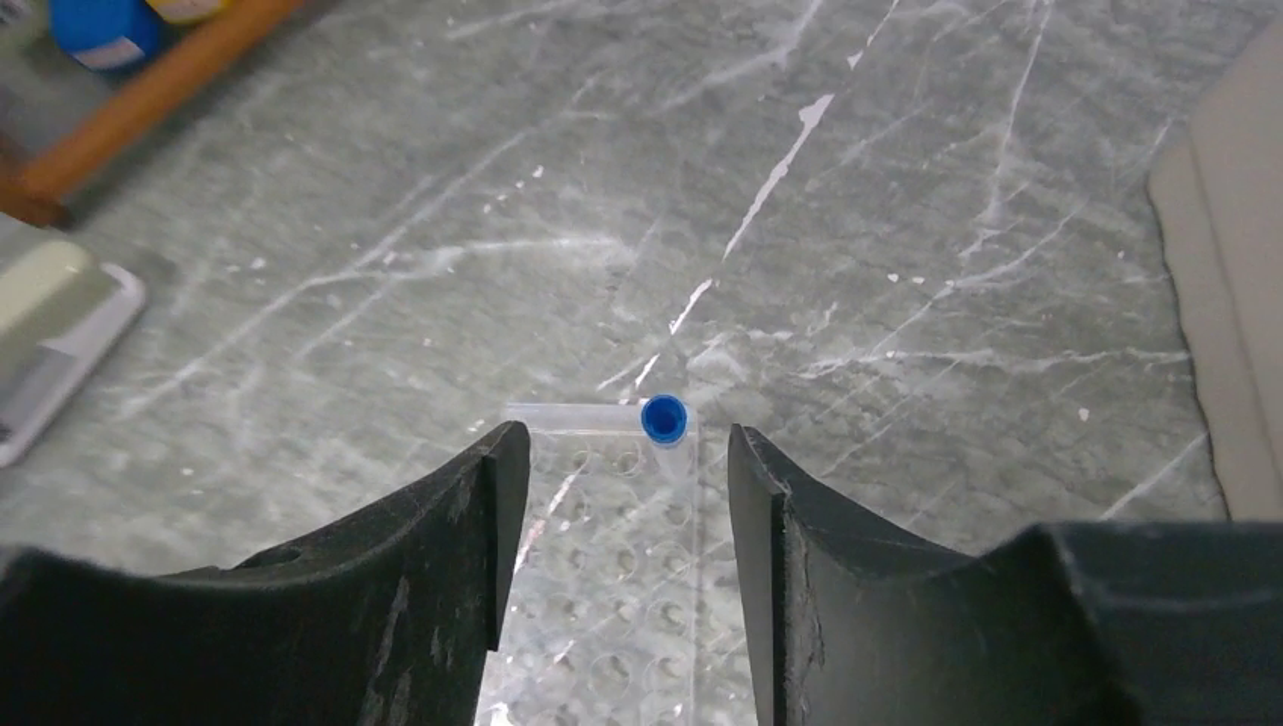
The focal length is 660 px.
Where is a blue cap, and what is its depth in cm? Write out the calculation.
Pixel: (666, 409)
Endpoints: (664, 395), (664, 443)
Apparent size = 443 - 395 = 48 px
Actual size ~ 1.4 cm
Distance = focal length * actual size / apparent size = 660 * 1.4 / 48 = 19.2 cm
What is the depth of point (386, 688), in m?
0.070
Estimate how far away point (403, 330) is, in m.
0.302
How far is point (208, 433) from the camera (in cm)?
29.6
